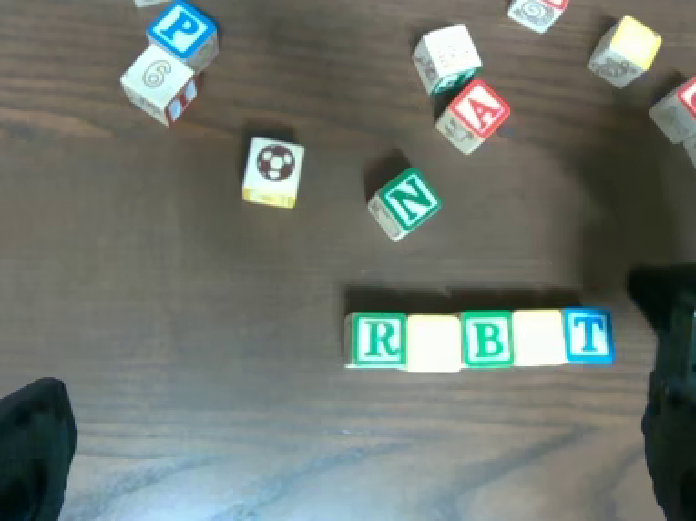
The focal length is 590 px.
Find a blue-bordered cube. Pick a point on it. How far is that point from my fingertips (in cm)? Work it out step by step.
Where the fingertips would meet: at (347, 414), depth ≈ 9.5 cm
Blue-bordered cube: at (181, 30), depth ≈ 34.0 cm
Forward = object depth − fingertip depth = 34.0 − 9.5 = 24.5 cm
Right of the fingertips ≈ -9.8 cm
Down from the fingertips ≈ -13.4 cm
Straight-line distance = √(forward² + right² + down²) = √(24.5² + (-9.8)² + (-13.4)²) = 29.6 cm
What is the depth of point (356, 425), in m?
0.33
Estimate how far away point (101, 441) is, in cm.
31.0
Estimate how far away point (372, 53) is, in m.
0.39
